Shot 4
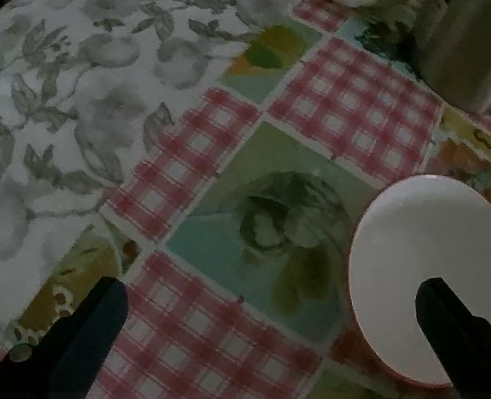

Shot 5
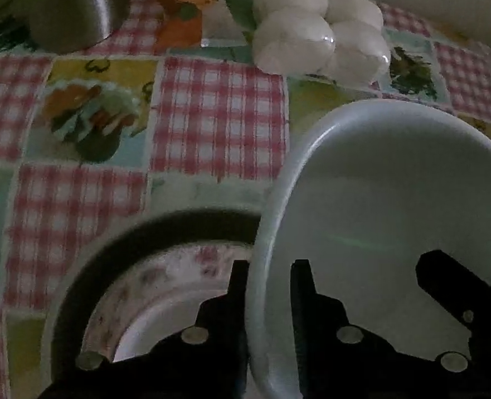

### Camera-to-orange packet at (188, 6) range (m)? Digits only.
0.290

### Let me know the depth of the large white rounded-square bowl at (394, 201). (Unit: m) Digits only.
0.148

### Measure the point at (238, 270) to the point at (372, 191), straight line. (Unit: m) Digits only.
0.076

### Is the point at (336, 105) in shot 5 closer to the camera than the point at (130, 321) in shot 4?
no

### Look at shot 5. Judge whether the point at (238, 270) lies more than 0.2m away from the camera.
no

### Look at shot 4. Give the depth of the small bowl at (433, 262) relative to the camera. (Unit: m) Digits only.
0.190

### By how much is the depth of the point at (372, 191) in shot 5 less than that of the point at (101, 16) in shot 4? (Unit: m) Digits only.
0.146

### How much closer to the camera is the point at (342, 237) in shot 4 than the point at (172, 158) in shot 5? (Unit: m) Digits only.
0.074

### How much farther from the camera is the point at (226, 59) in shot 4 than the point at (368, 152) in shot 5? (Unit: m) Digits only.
0.147

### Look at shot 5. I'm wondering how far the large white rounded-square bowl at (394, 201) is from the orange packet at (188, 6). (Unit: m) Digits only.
0.267

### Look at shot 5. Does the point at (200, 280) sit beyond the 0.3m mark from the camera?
no

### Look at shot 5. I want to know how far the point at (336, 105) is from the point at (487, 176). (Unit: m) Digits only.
0.247

